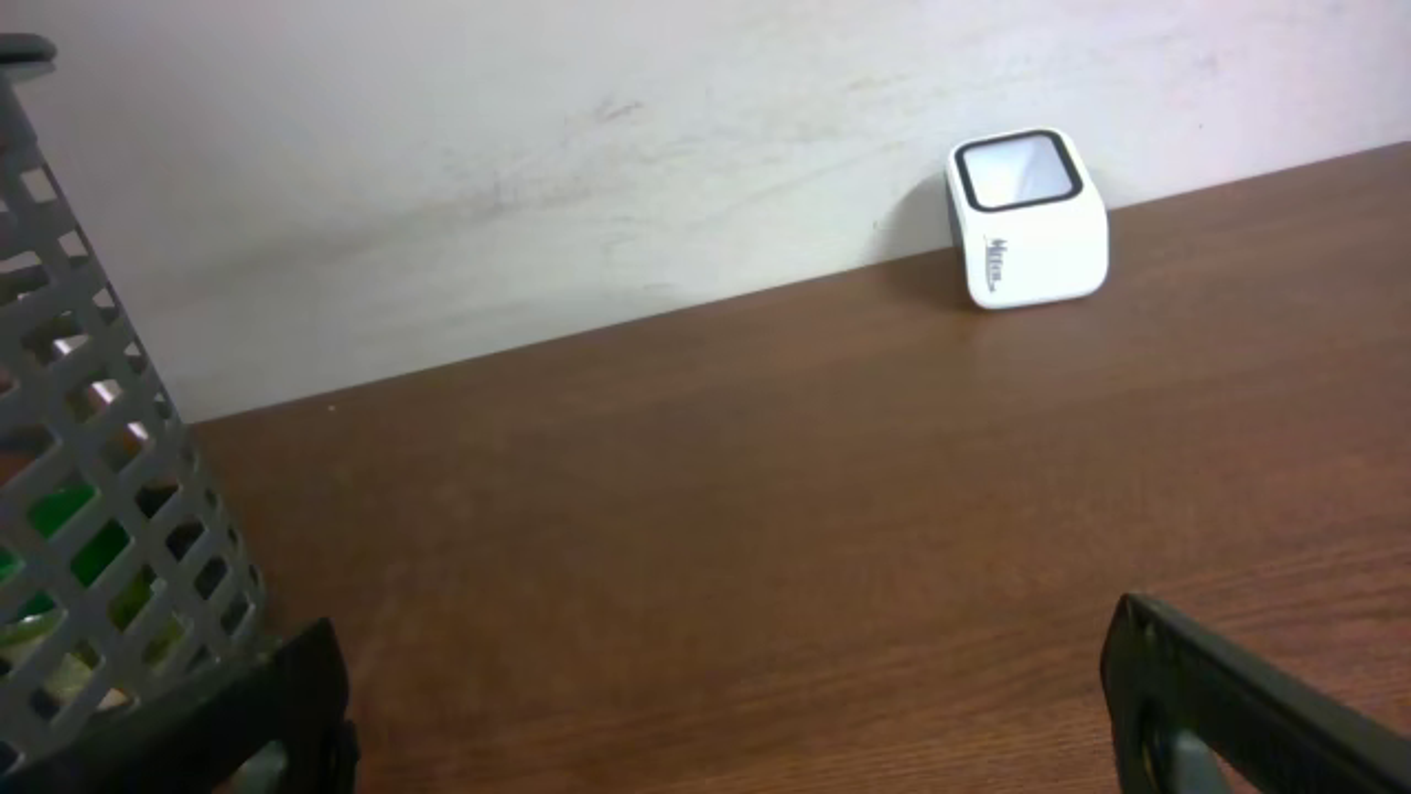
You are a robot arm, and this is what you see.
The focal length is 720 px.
Q1. Out of the basket and the scanner, which one is the farther away?
(a) the scanner
(b) the basket
A1. a

